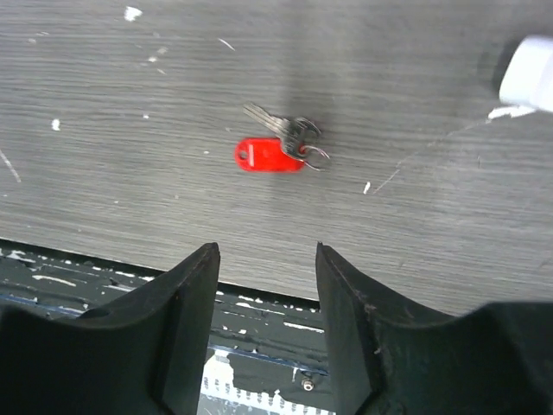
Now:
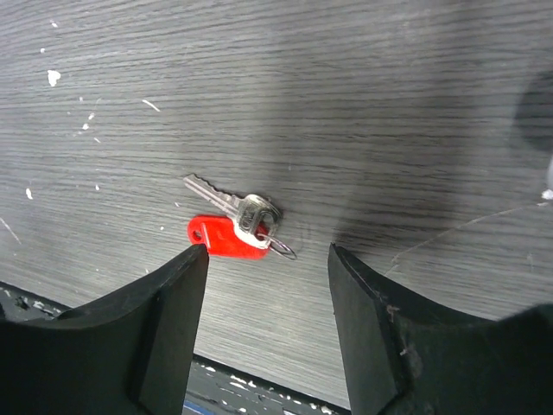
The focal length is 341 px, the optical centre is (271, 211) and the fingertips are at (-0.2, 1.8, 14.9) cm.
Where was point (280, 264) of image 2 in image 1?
[310, 176]
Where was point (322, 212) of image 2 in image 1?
[352, 131]
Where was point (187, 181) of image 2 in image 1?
[245, 109]
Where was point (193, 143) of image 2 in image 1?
[257, 76]
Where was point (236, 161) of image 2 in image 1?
[292, 92]
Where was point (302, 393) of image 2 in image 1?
[306, 299]
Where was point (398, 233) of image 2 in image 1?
[402, 145]
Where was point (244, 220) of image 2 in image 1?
[290, 139]
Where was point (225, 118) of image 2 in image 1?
[290, 57]
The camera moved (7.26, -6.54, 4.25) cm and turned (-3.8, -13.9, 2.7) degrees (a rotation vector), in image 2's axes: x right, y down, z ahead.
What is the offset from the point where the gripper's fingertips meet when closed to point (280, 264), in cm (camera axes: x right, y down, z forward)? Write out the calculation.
In image 1: (310, 176)
Lens distortion: small
With the camera's turn undone = (310, 176) rotated by (3.8, 13.9, -2.7) degrees = (396, 146)
Parallax in y = 146 − 264 = -118 px
Pixels from centre = 146 − 211 = -65 px
Depth = (focal length × move down − pixels from centre × move ahead) ÷ parallax = (341 × (-6.54) − (-65) × 4.25) ÷ (-118) = (-2230.14 − (-276.25)) ÷ (-118) = -1953.89 ÷ (-118) = 16.6 cm
Right of the camera = (x − centre x) × depth ÷ focal length = (280 − 271) × 16.6 ÷ 341 = 0.4 cm
Down from the camera = (y − centre y) × depth ÷ focal length = (264 − 211) × 16.6 ÷ 341 = 2.6 cm
From the fingertips = (right, down, depth) − fingertips = (0.4, 2.6, 16.6) − (-0.2, 1.8, 14.9) = (0.6, 0.8, 1.7) cm
Would closing now pinch that exact spot? maybe
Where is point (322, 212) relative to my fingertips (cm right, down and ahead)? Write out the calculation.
In image 1: (352, 131)
Lens distortion: small
With the camera's turn undone = (352, 131) rotated by (3.8, 13.9, -2.7) degrees = (444, 92)
Parallax in x = 444 − 322 = 122 px
Pixels from centre = 444 − 271 = 173 px
Depth = (focal length × move right − pixels from centre × move ahead) ÷ parallax = (341 × 7.26 − 173 × 4.25) ÷ 122 = (2475.66 − 735.25) ÷ 122 = 1740.41 ÷ 122 = 14.3 cm
Right of the camera = (x − centre x) × depth ÷ focal length = (322 − 271) × 14.3 ÷ 341 = 2.1 cm
Down from the camera = (y − centre y) × depth ÷ focal length = (212 − 211) × 14.3 ÷ 341 = 0.0 cm
From the fingertips = (right, down, depth) − fingertips = (2.1, 0.0, 14.3) − (-0.2, 1.8, 14.9) = (2.3, -1.8, -0.6) cm
Would closing now pinch that exact spot? maybe
